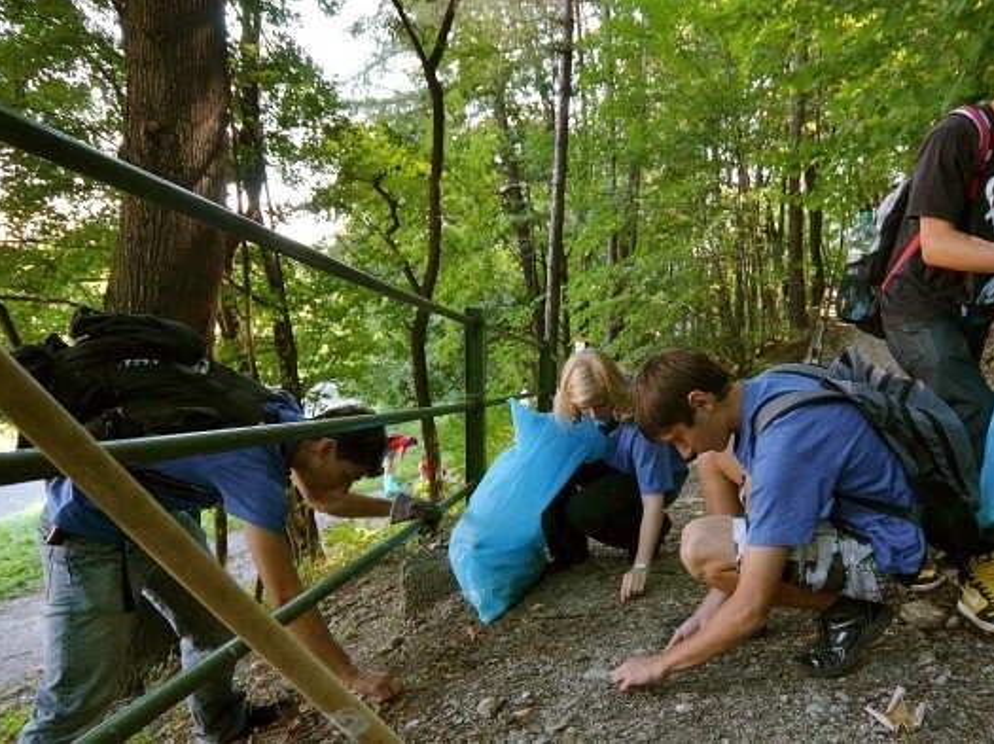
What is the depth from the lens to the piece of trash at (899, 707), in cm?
167.7
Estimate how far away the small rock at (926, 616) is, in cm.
212.7
